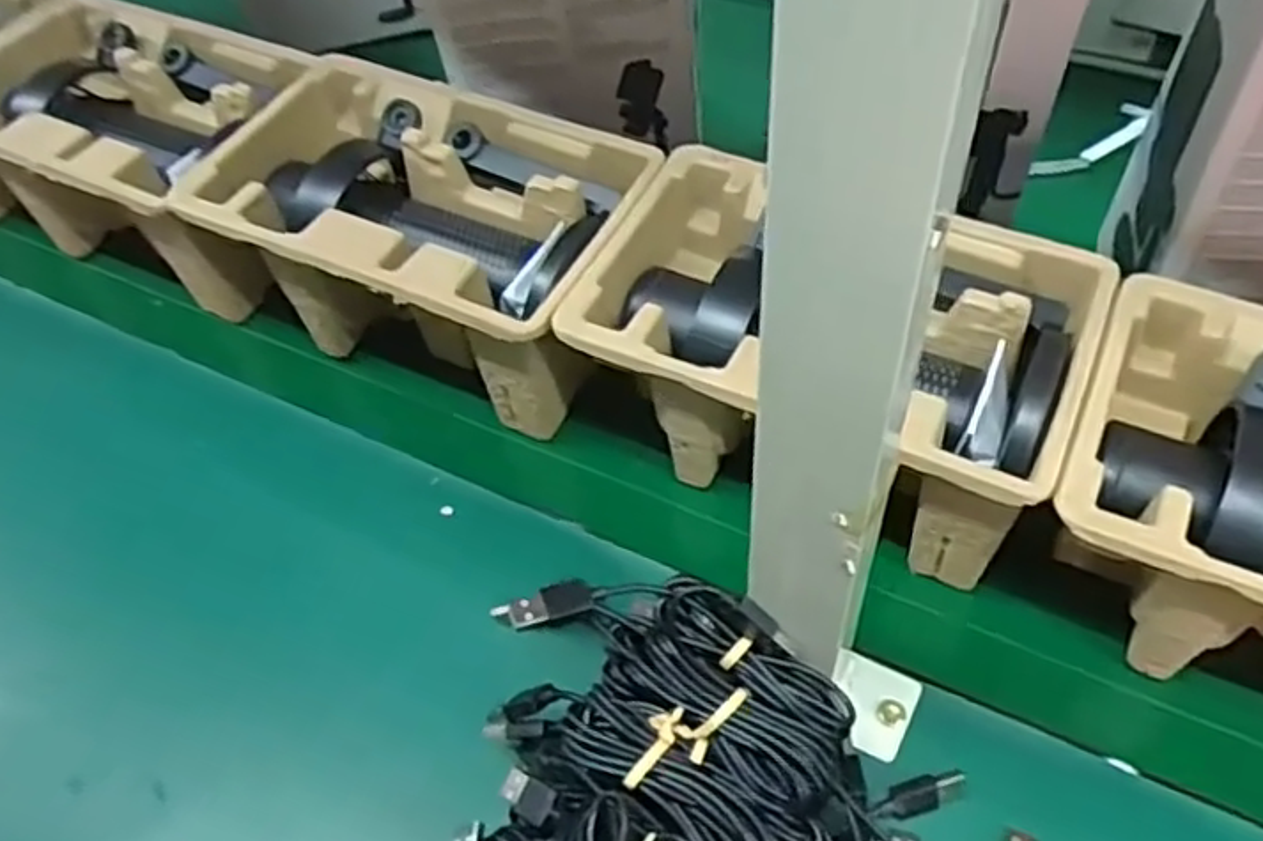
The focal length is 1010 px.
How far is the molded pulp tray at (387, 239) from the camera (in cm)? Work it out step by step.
Endpoints: (170, 208), (569, 349)
True size ≈ 23.4 cm
Size in the image = √((569 − 170)² + (349 − 208)²) = 423 px
Distance = focal length × true size / size in the image = 1010 × 23.4 / 423 = 55.9 cm
